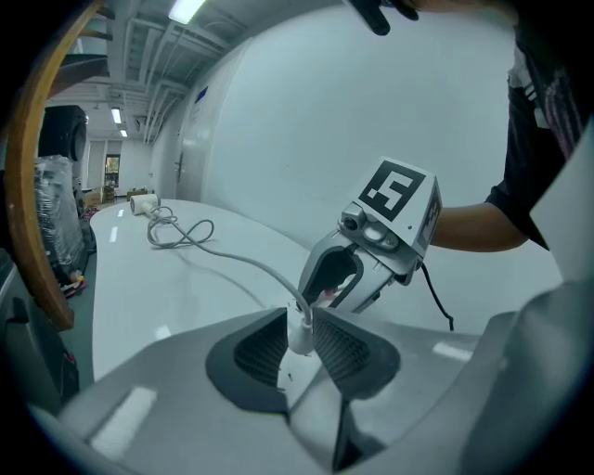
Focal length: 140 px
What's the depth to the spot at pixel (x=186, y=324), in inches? The spot at pixel (x=186, y=324) sits about 5.0 in away.
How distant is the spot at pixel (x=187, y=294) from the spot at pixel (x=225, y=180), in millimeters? Somewhere around 704 mm.
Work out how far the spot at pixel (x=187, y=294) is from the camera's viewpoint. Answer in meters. Looks like 0.169 m.
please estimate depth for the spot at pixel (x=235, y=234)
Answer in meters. 0.420 m.
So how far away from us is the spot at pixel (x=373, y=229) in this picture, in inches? 5.3 in from the camera.
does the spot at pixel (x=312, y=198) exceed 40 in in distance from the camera nope
